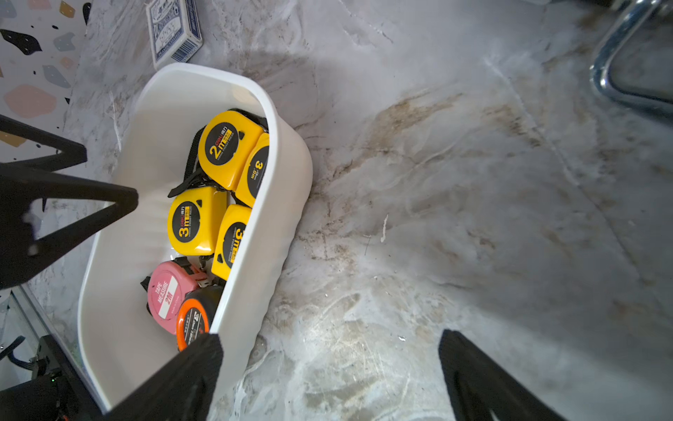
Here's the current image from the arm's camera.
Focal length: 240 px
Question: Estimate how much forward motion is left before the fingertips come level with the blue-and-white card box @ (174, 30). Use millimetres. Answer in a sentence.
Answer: Moving straight along its axis, the tool tip reaches the level of the blue-and-white card box @ (174, 30) after 261 mm.

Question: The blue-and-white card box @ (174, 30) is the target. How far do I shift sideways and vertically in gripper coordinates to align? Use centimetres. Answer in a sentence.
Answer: The sideways and vertical offset from the gripper's axis to the blue-and-white card box @ (174, 30) is 18.2 cm to the left and 13.7 cm up.

